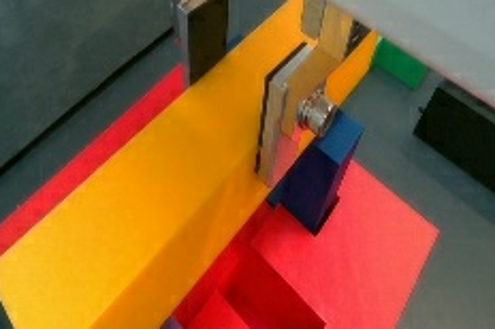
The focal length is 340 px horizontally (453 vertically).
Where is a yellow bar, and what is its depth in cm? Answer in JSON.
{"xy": [84, 289], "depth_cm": 9.9}
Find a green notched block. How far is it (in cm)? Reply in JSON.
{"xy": [389, 58], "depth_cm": 37.8}
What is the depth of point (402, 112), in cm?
35.7
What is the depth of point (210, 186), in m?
0.118
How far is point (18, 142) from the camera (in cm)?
32.1
